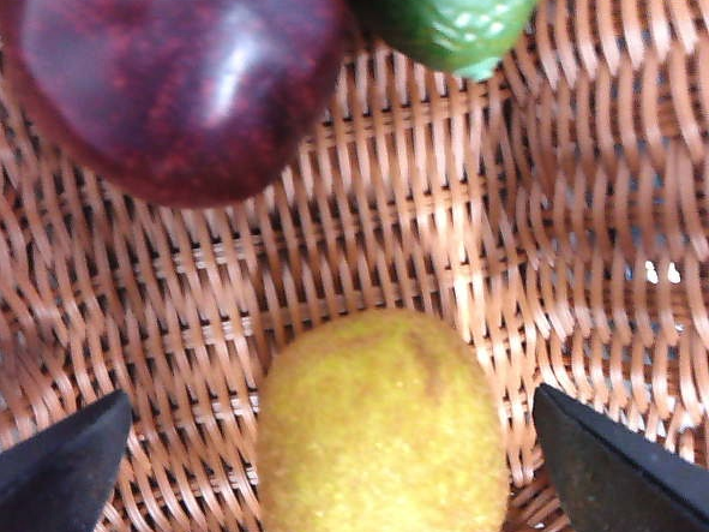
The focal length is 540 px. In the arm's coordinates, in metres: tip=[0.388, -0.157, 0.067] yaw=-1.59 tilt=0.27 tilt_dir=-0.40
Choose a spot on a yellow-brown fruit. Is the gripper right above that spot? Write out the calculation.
Yellow-brown fruit: pixel (379, 444)
Going straight down, the gripper lands at: (338, 401)
Error right in the picture ≈ 0.007 m
Error up in the picture ≈ -0.004 m
Picture right, in the arm's axes = (cos(yaw), sin(yaw)) = (cos(-1.59), sin(-1.59)) = (-0.019, -1.000)
Picture up, in the arm's axes = (-sin(yaw), cos(yaw)) = (1.000, -0.019)
Move = error right * picture right + error up * picture up = 0.007 * (-0.019, -1.000) + (-0.004) * (1.000, -0.019) = (-0.004, -0.007) m
Target = tip + move = (0.388, -0.157) + (-0.004, -0.007) = (0.384, -0.164) m
Length of the move = sqrt((-0.004)^2 + (-0.007)^2) = 0.008 m
Lined up (within 0.02 m)? 0.008 < 0.02, so yes
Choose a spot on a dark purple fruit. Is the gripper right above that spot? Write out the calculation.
Dark purple fruit: pixel (169, 78)
Going straight down, the gripper lands at: (338, 401)
Error right in the picture ≈ -0.028 m
Error up in the picture ≈ 0.062 m
Picture right, in the arm's axes = (cos(yaw), sin(yaw)) = (cos(-1.59), sin(-1.59)) = (-0.019, -1.000)
Picture up, in the arm's axes = (-sin(yaw), cos(yaw)) = (1.000, -0.019)
Move = error right * picture right + error up * picture up = -0.028 * (-0.019, -1.000) + 0.062 * (1.000, -0.019) = (0.063, 0.027) m
Target = tip + move = (0.388, -0.157) + (0.063, 0.027) = (0.451, -0.130) m
Length of the move = sqrt(0.063^2 + 0.027^2) = 0.069 m
Lined up (within 0.02 m)? 0.069 >= 0.02, so no
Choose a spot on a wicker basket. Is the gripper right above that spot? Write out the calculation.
Wicker basket: pixel (421, 222)
Going straight down, the gripper lands at: (338, 401)
Error right in the picture ≈ 0.027 m
Error up in the picture ≈ 0.040 m
Picture right, in the arm's axes = (cos(yaw), sin(yaw)) = (cos(-1.59), sin(-1.59)) = (-0.019, -1.000)
Picture up, in the arm's axes = (-sin(yaw), cos(yaw)) = (1.000, -0.019)
Move = error right * picture right + error up * picture up = 0.027 * (-0.019, -1.000) + 0.040 * (1.000, -0.019) = (0.039, -0.028) m
Target = tip + move = (0.388, -0.157) + (0.039, -0.028) = (0.427, -0.185) m
Length of the move = sqrt(0.039^2 + (-0.028)^2) = 0.048 m
Lined up (within 0.02 m)? 0.048 >= 0.02, so no
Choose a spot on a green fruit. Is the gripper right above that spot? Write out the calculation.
Green fruit: pixel (451, 18)
Going straight down, the gripper lands at: (338, 401)
Error right in the picture ≈ 0.021 m
Error up in the picture ≈ 0.078 m
Picture right, in the arm's axes = (cos(yaw), sin(yaw)) = (cos(-1.59), sin(-1.59)) = (-0.019, -1.000)
Picture up, in the arm's axes = (-sin(yaw), cos(yaw)) = (1.000, -0.019)
Move = error right * picture right + error up * picture up = 0.021 * (-0.019, -1.000) + 0.078 * (1.000, -0.019) = (0.078, -0.022) m
Target = tip + move = (0.388, -0.157) + (0.078, -0.022) = (0.466, -0.179) m
Length of the move = sqrt(0.078^2 + (-0.022)^2) = 0.081 m
Lined up (within 0.02 m)? 0.081 >= 0.02, so no
